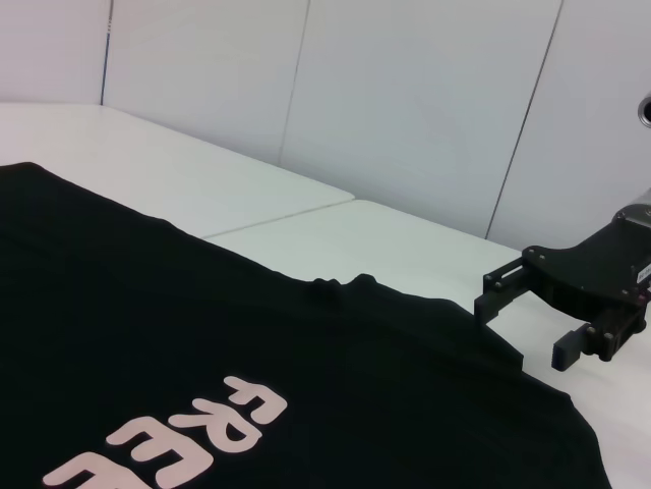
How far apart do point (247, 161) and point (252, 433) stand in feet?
2.329

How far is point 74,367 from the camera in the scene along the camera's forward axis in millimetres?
379

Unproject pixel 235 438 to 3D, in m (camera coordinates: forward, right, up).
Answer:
(0.348, -0.046, -0.106)

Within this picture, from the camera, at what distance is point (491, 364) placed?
19.55 inches

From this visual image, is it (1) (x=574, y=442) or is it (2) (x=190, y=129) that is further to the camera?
(2) (x=190, y=129)

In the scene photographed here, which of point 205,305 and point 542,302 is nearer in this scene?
point 205,305

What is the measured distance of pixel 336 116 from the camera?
3.196 feet

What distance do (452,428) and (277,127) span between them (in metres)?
0.710

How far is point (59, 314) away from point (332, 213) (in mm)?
463

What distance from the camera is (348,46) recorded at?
940 mm

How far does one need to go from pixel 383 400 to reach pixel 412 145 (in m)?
0.586

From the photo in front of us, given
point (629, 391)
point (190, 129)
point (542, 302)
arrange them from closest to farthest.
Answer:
point (629, 391)
point (542, 302)
point (190, 129)

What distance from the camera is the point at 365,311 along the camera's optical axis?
0.543 meters

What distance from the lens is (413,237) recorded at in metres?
0.823

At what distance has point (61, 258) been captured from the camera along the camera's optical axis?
517 mm

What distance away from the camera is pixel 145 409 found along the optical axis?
355mm

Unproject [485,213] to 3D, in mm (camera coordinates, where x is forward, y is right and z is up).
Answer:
(913, 246, 51)

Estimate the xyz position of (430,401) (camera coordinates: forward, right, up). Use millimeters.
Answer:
(429, 77, -106)

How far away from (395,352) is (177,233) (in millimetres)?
265

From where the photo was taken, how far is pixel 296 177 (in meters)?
0.991

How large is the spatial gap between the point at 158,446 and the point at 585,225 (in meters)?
0.711

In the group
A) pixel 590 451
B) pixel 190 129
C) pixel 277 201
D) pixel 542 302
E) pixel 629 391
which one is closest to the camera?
pixel 590 451

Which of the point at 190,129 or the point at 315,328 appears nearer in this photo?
the point at 315,328
